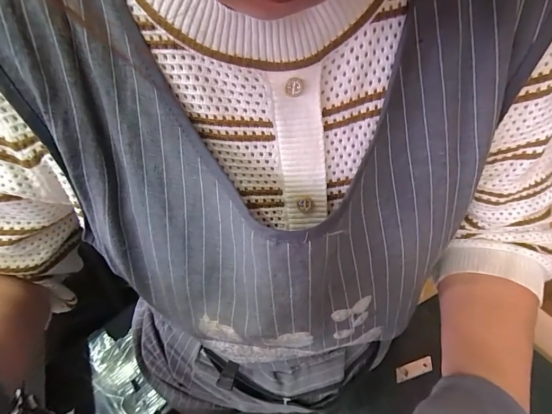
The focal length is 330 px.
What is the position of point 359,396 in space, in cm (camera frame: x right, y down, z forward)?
(11.2, 25.5, 44.0)

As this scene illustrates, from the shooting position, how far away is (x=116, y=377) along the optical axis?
2.376 ft

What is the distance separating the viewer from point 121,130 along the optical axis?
187 millimetres

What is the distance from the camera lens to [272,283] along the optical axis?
191 mm

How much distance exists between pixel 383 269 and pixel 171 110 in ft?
0.57

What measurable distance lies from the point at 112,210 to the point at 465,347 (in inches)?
10.05

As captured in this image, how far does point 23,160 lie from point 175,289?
124 millimetres

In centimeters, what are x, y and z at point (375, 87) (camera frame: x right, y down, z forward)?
(5.8, -7.0, 19.1)

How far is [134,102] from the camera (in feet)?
0.61

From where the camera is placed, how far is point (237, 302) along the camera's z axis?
0.742 ft

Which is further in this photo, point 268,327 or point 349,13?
point 268,327

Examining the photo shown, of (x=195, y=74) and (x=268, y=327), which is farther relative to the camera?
(x=268, y=327)

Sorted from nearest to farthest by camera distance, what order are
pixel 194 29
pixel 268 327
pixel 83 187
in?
pixel 194 29 < pixel 83 187 < pixel 268 327

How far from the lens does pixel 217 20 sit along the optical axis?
0.17 meters

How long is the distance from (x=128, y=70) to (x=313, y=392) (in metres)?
0.34

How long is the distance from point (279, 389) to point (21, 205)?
28.7cm

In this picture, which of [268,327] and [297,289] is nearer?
[297,289]

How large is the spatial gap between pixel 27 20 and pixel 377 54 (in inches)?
7.29

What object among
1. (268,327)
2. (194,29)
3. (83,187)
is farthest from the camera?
(268,327)

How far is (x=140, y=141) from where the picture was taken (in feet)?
0.63

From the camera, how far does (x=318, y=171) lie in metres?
0.20

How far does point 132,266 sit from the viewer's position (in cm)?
23.3

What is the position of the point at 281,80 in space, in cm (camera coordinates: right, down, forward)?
(0.3, -7.2, 18.5)
